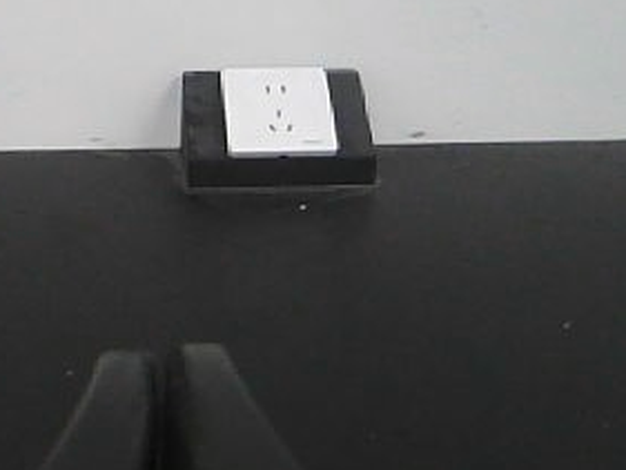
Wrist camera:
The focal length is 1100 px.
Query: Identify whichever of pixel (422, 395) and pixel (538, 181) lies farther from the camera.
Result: Pixel (538, 181) is more distant.
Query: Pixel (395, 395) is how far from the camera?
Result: Pixel (395, 395) sits about 596 mm away.
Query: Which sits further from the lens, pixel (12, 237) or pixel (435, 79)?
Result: The more distant is pixel (435, 79).
